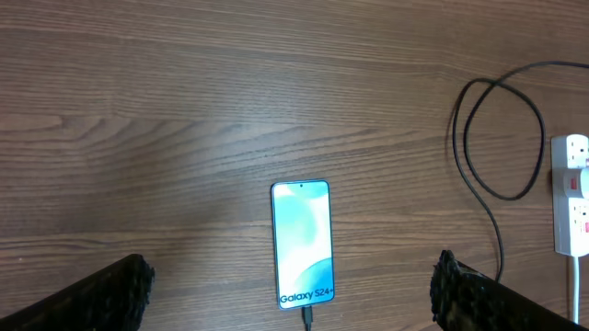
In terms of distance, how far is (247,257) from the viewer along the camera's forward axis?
0.363 m

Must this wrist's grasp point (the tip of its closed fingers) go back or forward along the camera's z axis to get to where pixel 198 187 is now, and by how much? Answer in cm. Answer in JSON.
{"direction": "forward", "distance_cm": 25.3}

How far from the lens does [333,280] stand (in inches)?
15.30

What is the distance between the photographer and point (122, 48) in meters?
0.327

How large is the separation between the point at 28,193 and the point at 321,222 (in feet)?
1.044

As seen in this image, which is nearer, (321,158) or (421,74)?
(321,158)

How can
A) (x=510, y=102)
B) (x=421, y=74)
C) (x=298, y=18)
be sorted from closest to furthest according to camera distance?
1. (x=298, y=18)
2. (x=421, y=74)
3. (x=510, y=102)

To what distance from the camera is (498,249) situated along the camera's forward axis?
19.08 inches

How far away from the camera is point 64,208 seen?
0.309m

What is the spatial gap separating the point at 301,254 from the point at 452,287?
300 millimetres

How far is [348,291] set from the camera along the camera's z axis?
0.403 metres

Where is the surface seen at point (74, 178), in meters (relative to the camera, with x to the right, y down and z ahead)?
(-0.233, 0.013, 0.311)

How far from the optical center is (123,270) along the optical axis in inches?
3.27

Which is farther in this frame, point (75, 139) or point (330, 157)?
point (330, 157)

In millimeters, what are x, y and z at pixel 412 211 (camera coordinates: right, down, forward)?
(171, 67, 435)

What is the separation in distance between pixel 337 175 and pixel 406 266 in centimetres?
17.2

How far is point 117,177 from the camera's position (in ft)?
1.062

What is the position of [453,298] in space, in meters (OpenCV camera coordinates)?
(0.046, 0.039, 0.087)

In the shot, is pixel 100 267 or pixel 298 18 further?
pixel 298 18

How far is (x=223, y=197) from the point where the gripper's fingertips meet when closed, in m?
0.274

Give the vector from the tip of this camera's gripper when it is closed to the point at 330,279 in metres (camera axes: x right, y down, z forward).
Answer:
(0.047, 0.112, 0.290)

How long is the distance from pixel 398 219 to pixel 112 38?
422 mm

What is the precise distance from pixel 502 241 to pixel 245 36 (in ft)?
1.668

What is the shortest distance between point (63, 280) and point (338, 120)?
0.362m

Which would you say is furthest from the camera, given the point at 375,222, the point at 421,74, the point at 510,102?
the point at 510,102

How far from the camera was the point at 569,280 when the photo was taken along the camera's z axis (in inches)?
20.99

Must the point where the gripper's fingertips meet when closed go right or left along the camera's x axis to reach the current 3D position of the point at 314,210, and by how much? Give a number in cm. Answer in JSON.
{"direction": "right", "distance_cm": 2.5}
